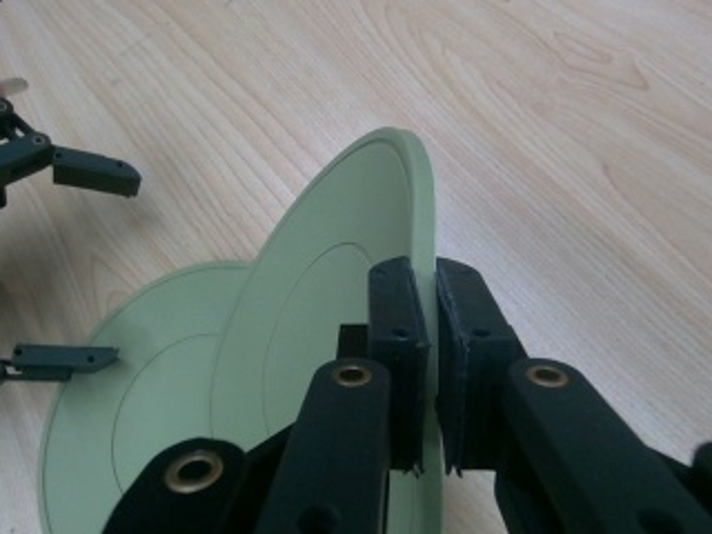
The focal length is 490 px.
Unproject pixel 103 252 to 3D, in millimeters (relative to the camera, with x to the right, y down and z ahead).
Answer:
(-143, -8, 281)

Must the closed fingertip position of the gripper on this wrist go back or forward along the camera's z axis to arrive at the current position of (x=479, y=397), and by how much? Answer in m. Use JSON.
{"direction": "back", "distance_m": 0.035}

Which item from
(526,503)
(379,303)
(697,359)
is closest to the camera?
(526,503)

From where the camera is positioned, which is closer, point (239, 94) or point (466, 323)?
point (466, 323)

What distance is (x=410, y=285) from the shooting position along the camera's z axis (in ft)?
0.313

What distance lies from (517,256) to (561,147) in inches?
2.52

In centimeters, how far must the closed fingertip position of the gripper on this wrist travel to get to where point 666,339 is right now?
14.3

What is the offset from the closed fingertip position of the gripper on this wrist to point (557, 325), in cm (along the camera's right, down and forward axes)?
(7.4, 1.9, 9.5)

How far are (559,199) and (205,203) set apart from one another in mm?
189

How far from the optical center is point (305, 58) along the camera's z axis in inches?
11.92

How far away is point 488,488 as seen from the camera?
0.189 meters

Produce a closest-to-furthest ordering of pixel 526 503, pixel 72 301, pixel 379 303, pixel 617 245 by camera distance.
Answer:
1. pixel 526 503
2. pixel 379 303
3. pixel 617 245
4. pixel 72 301

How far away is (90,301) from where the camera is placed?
0.885 ft

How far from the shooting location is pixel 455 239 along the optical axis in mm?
234

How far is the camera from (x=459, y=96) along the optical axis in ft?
0.869

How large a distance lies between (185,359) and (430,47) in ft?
0.719

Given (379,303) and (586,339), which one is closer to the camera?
(379,303)

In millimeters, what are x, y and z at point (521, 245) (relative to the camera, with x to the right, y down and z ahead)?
(78, -10, 224)

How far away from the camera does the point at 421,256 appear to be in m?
0.114

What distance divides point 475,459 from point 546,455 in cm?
2.3

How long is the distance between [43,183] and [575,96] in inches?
12.66

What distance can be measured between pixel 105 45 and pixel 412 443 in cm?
38.3

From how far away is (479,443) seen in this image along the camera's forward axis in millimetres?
79

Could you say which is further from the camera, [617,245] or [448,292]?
[617,245]

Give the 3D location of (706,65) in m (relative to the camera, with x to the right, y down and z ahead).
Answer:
(0.179, -0.103, 0.237)

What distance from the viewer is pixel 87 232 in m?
0.290

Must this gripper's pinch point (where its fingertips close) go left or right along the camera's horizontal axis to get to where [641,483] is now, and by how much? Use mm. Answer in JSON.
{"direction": "right", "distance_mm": 17}
